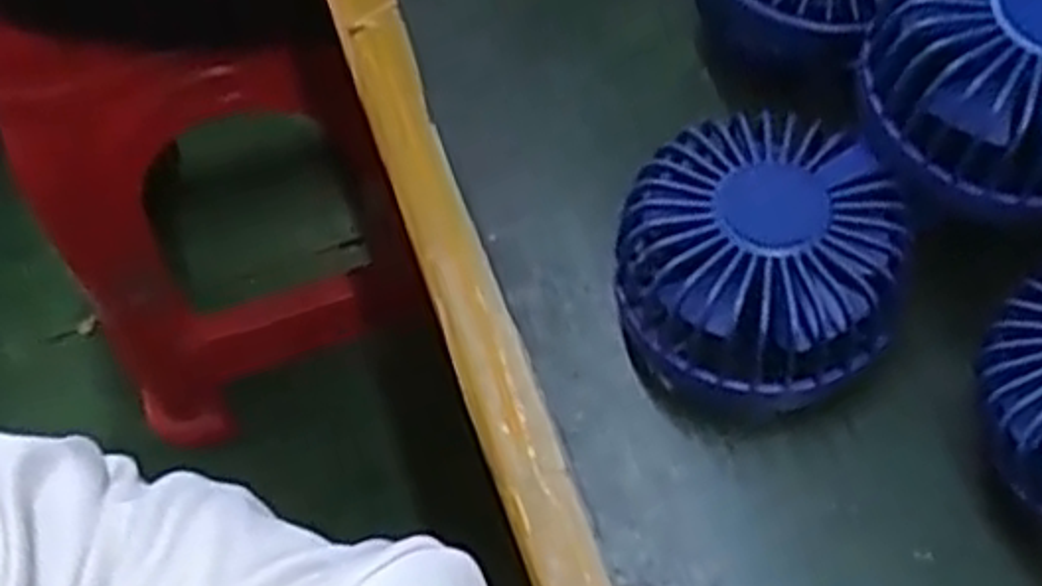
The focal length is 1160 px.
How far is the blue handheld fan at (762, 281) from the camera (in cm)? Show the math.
Endpoints: (762, 112), (762, 415)
Physical span ≈ 9.2 cm
Span in the image = 415 - 112 = 303 px
Depth = focal length * physical span / span in the image = 1160 * 9.2 / 303 = 35.2 cm
